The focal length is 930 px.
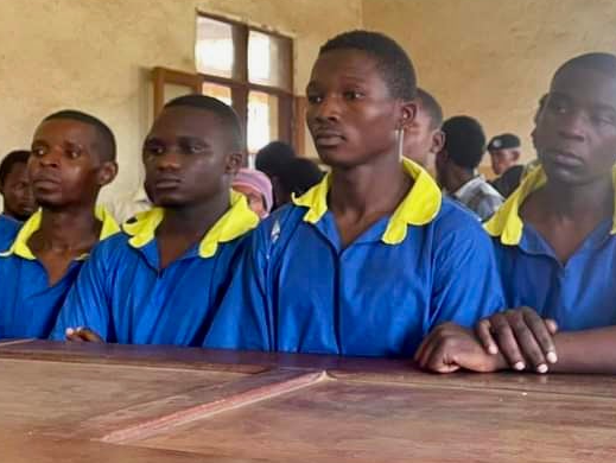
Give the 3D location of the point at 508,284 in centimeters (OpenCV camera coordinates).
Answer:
(37, 10, 172)

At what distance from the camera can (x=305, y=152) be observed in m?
6.44

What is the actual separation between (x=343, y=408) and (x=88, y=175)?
1595 mm

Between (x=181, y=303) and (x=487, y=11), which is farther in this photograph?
(x=487, y=11)

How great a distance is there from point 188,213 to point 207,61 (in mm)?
3440

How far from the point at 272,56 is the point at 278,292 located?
14.8 feet

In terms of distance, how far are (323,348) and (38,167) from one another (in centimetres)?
112

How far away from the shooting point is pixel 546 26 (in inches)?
249

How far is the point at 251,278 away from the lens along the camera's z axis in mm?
1813

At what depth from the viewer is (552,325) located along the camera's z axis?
4.25 feet

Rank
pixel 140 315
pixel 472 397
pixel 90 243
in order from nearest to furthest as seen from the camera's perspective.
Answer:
pixel 472 397 < pixel 140 315 < pixel 90 243

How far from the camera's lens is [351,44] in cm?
181

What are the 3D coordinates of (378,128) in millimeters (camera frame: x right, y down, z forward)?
(134, -197, 1779)

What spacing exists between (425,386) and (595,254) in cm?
59

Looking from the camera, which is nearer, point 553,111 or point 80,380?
point 80,380

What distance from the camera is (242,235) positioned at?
6.89ft

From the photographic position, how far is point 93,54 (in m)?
4.67

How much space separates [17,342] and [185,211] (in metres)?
0.56

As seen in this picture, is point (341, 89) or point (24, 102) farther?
point (24, 102)

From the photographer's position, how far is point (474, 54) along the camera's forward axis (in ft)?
21.6

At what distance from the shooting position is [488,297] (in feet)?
5.24

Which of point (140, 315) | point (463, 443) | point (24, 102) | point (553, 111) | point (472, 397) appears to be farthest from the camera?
point (24, 102)

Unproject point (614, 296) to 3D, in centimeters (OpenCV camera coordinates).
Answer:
(53, 11, 158)
